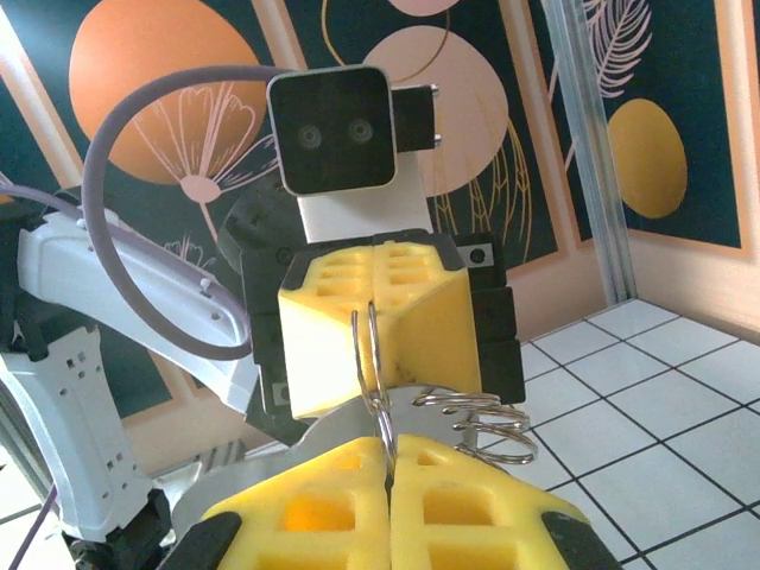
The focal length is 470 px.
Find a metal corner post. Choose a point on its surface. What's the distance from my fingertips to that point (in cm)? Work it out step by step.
Where the fingertips would meet: at (390, 463), depth ≈ 9.3 cm
Metal corner post: at (565, 17), depth ≈ 70.0 cm
Ahead = object depth − fingertip depth = 70.0 − 9.3 = 60.7 cm
Right of the fingertips ≈ 27.8 cm
Down from the fingertips ≈ -44.5 cm
Distance = √(ahead² + right² + down²) = √(60.7² + 27.8² + (-44.5)²) = 80.2 cm
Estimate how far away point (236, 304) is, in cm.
29.0
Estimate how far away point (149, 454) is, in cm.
78.5
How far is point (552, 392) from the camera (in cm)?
63.1
